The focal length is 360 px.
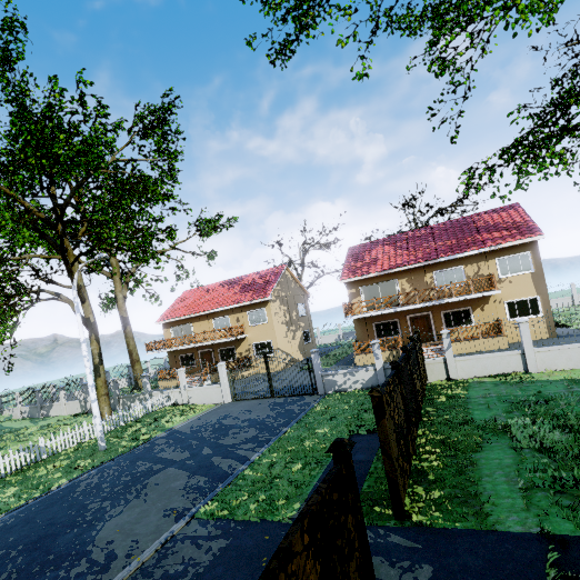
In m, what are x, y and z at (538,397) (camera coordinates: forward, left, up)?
(12.36, -8.49, -3.74)

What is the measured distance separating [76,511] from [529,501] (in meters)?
11.7

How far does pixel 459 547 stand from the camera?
5721 mm

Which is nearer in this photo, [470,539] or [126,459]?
[470,539]

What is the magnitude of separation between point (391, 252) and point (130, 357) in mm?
27672

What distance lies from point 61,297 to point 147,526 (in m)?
19.3

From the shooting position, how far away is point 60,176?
1372 cm

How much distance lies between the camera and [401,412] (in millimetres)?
9096

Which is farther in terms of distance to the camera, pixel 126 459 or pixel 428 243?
pixel 428 243

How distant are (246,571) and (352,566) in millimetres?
3163

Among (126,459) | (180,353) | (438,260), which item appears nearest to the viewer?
(126,459)

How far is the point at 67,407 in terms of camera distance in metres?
28.0

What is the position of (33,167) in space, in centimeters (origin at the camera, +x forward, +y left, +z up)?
(1393, 1010, 477)

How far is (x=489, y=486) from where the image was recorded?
7.38 metres

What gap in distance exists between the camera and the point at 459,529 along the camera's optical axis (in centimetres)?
616

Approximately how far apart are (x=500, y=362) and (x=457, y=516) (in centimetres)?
1178

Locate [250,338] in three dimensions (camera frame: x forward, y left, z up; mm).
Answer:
(32884, 3767, -4652)

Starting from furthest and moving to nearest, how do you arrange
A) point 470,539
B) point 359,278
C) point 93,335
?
point 359,278 > point 93,335 > point 470,539

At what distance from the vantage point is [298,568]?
2887mm

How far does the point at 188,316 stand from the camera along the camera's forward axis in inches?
1374

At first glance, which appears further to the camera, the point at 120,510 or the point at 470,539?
the point at 120,510

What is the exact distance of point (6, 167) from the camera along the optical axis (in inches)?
473

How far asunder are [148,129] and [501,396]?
26.2 meters
